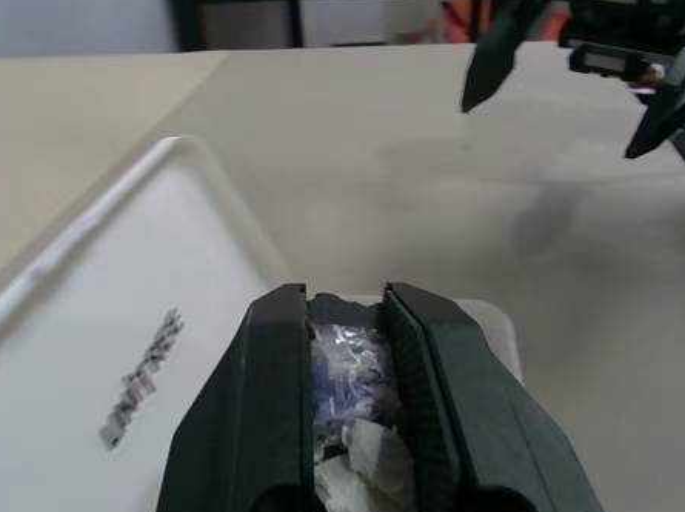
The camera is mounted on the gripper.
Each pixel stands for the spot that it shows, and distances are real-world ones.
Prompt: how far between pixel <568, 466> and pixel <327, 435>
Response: 2.7 centimetres

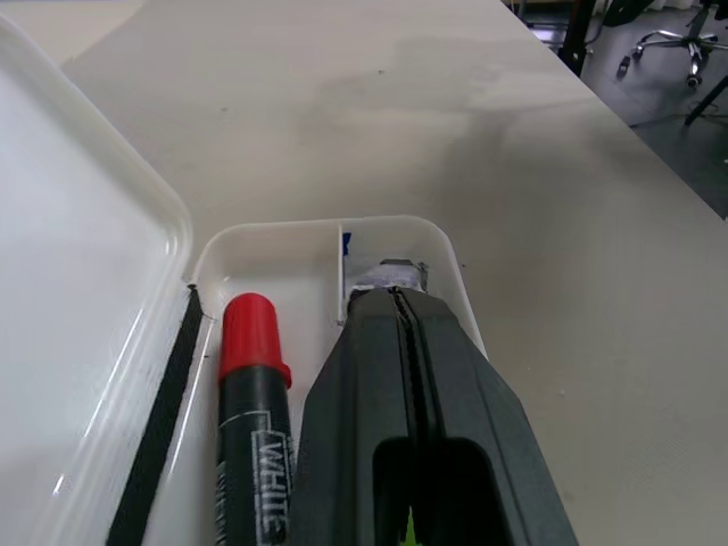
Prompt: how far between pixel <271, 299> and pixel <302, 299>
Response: 1.1 centimetres

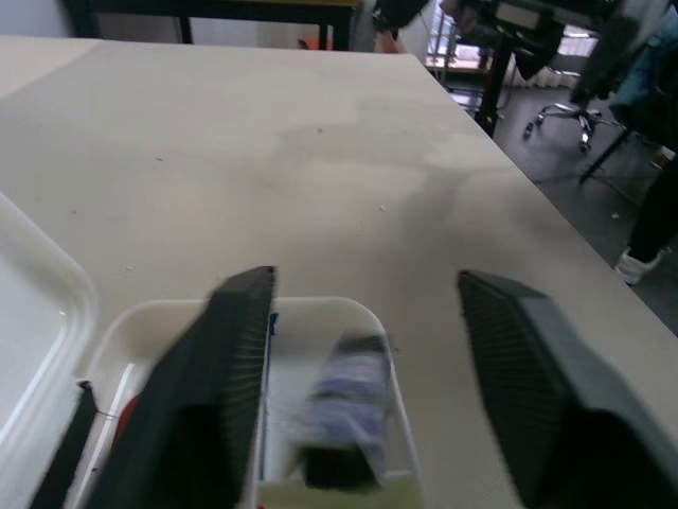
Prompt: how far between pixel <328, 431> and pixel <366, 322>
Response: 4.2 centimetres

